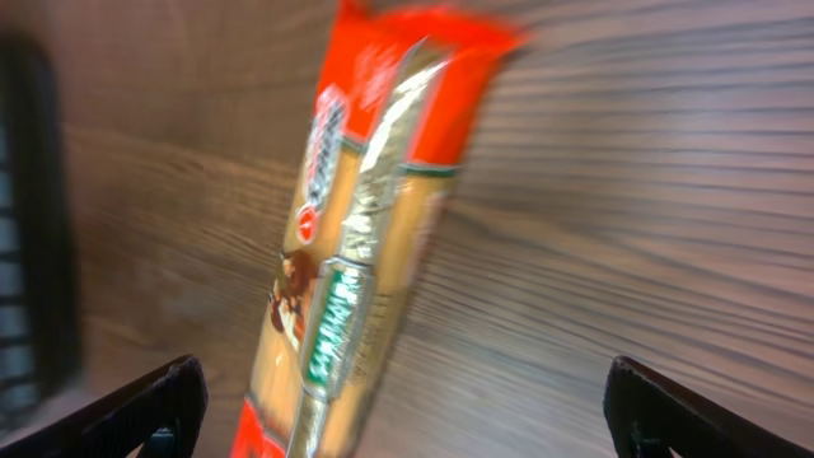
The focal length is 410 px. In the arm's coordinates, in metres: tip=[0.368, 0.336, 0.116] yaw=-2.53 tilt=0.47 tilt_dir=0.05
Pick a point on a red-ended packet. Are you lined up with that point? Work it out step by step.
Red-ended packet: at (413, 56)
Where the gripper would land: (502, 256)
Error right in the image ≈ -0.033 m
Error up in the image ≈ 0.089 m
Image right, in the arm's axes = (cos(yaw), sin(yaw)) = (cos(-2.53), sin(-2.53)) = (-0.819, -0.574)
Image up, in the arm's axes = (-sin(yaw), cos(yaw)) = (0.574, -0.819)
Move = error right × image right + error up × image up = -0.033 × (-0.819, -0.574) + 0.089 × (0.574, -0.819) = (0.078, -0.054) m
Target = tip + move = (0.368, 0.336) + (0.078, -0.054) = (0.446, 0.282) m
Distance to move = √(0.078² + (-0.054)²) = 0.095 m
Lined up (within 0.02 m)? 0.095 ≥ 0.02, so no
